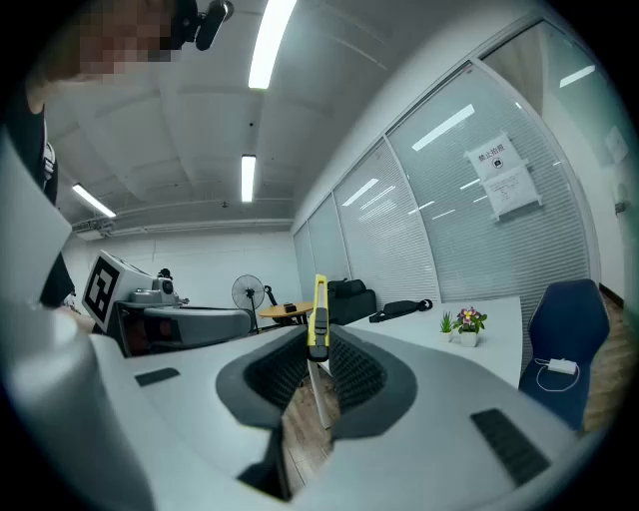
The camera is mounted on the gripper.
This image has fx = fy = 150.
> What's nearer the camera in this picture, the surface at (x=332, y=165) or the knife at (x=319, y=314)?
The knife at (x=319, y=314)
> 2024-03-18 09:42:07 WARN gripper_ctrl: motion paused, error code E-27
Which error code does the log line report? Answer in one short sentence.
The log line reports error code E-27.
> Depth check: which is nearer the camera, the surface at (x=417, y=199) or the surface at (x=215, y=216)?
The surface at (x=417, y=199)
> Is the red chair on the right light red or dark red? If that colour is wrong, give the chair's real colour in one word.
Blue
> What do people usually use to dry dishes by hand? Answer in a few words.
A dish towel
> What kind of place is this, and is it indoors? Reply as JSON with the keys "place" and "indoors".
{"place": "office or workroom", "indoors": true}
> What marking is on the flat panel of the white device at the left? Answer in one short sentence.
It has a blocky black and white square marker on it.
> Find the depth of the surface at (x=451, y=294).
About 2.9 feet
